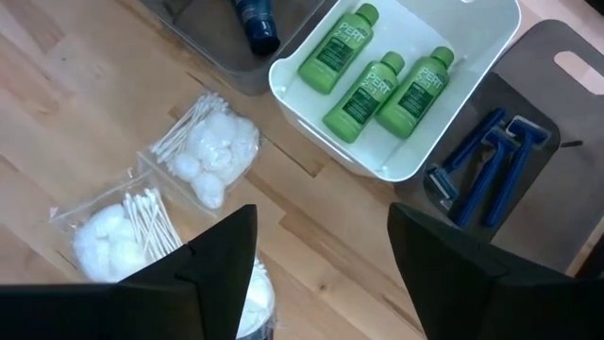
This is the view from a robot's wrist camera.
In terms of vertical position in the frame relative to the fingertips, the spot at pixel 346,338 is further down.
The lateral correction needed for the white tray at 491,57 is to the right.
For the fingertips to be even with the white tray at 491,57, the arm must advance 18.0 cm.
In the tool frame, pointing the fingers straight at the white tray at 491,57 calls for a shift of 15.1 cm to the right and 5.3 cm up.
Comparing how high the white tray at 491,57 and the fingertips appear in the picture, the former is higher.
